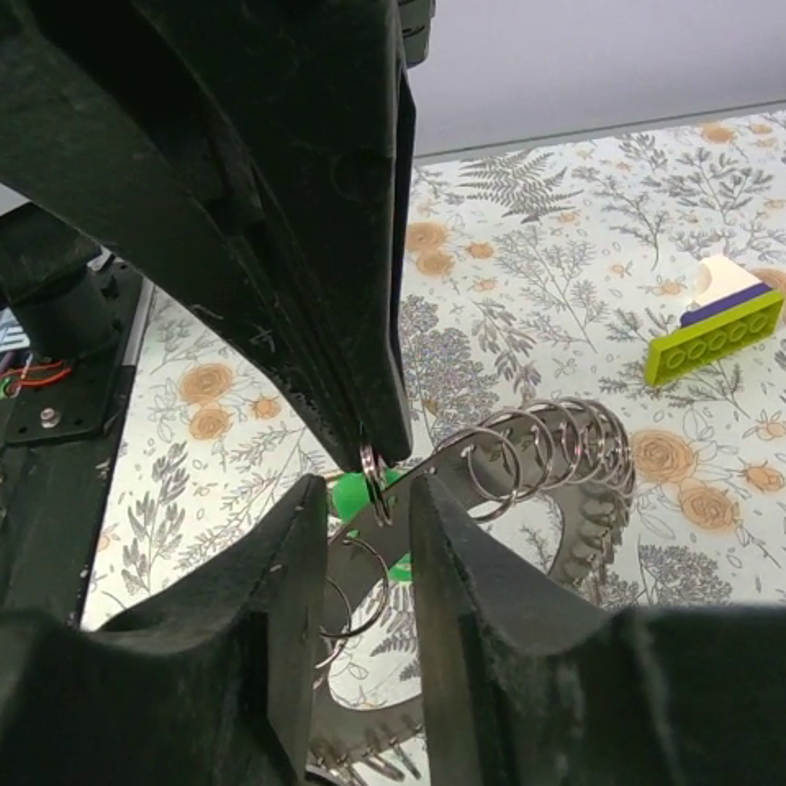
gripper has to go left to reach the yellow-green stick located at (718,326)?
Answer: No.
Project the fingertip-to-yellow-green stick located at (718,326) vector onto the approach axis: how long is it? Answer in a sentence.
Answer: To be level with the yellow-green stick located at (718,326), the gripper must still advance 23.2 centimeters.
